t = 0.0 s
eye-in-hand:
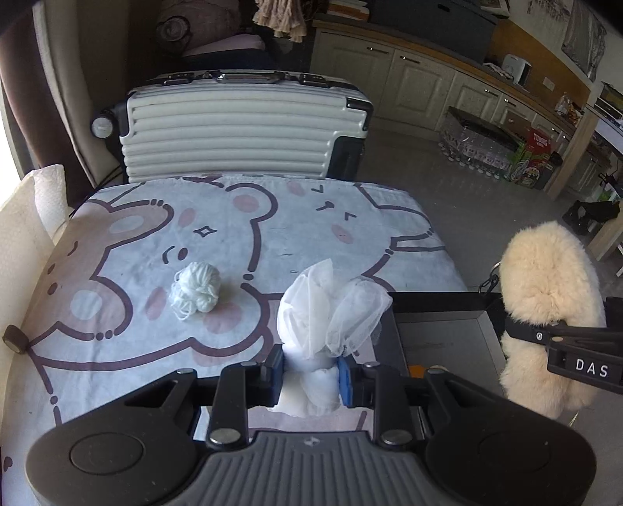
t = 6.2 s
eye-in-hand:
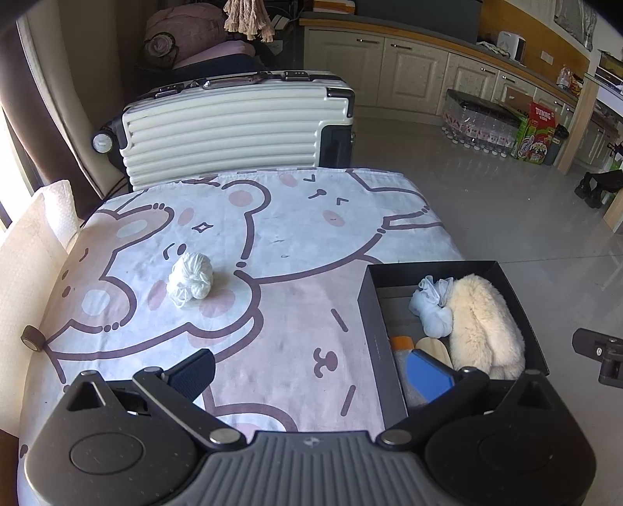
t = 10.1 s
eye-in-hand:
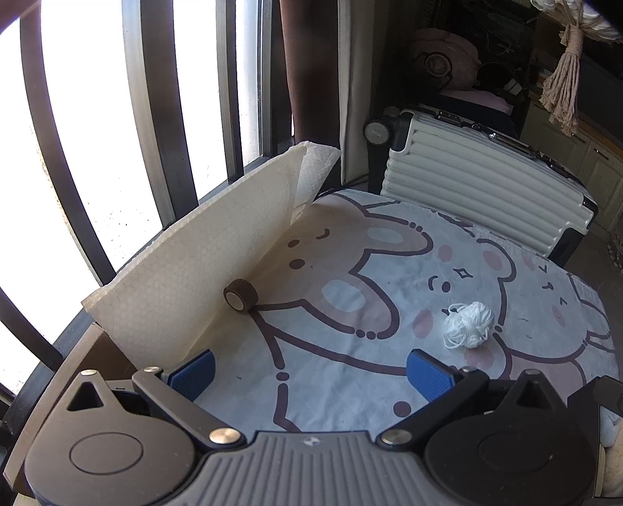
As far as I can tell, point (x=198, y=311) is 34 cm from the camera.
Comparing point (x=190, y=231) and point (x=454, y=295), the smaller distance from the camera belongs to point (x=190, y=231).
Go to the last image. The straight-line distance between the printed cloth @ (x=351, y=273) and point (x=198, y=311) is 23 cm.
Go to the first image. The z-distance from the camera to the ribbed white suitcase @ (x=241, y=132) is 47 cm.
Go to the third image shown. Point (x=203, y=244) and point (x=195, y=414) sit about 27 cm from each other.
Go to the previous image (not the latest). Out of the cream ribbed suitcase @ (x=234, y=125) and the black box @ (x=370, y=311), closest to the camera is the black box.
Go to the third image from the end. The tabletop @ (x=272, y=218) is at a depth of 48 cm.
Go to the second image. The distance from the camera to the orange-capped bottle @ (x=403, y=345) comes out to 30 cm.
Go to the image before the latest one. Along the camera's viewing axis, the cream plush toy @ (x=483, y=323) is 29 cm out.
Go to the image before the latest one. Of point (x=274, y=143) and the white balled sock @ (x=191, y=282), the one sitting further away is point (x=274, y=143).
